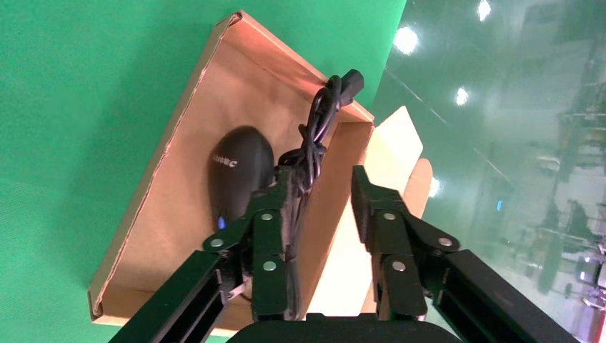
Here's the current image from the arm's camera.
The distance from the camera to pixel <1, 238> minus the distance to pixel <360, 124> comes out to -15 centimetres.
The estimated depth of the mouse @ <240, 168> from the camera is 26 centimetres.
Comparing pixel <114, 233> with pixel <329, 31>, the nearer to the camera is pixel <114, 233>.
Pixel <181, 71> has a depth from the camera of 24 centimetres.
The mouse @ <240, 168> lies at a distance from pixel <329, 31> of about 18 centimetres.
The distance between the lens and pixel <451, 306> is 10 centimetres.
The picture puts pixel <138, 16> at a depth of 22 centimetres.
